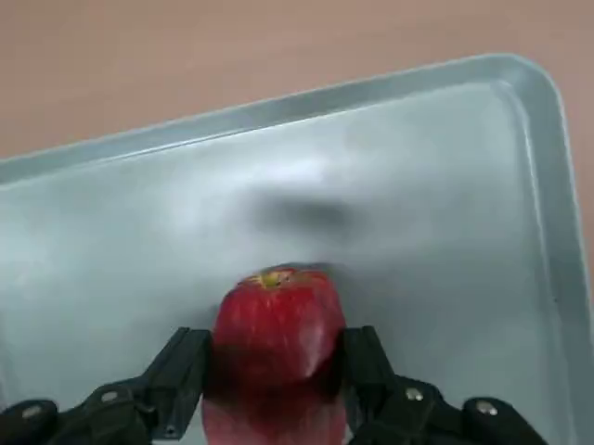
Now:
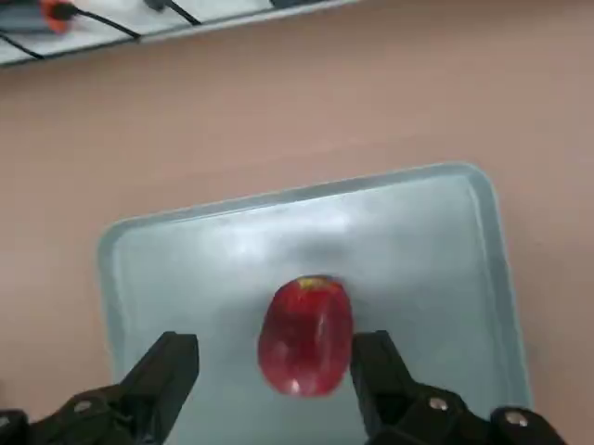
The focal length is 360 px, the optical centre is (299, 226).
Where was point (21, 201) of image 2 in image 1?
out of view
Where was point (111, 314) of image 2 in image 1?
out of view
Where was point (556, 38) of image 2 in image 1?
out of view
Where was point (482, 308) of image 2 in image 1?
[531, 292]
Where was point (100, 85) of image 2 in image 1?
out of view
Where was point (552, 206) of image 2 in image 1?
out of view
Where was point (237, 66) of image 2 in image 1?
out of view
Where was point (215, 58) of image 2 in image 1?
out of view
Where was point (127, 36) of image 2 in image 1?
out of view
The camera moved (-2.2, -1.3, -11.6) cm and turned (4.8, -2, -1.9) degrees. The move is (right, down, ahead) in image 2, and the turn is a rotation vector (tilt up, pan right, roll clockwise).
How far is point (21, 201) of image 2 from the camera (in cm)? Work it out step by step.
Same point in image 1: out of view, so can't triangulate
Depth ≈ 34.0 cm
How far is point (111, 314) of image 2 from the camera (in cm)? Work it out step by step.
Same point in image 1: out of view, so can't triangulate
Depth ≈ 32.8 cm
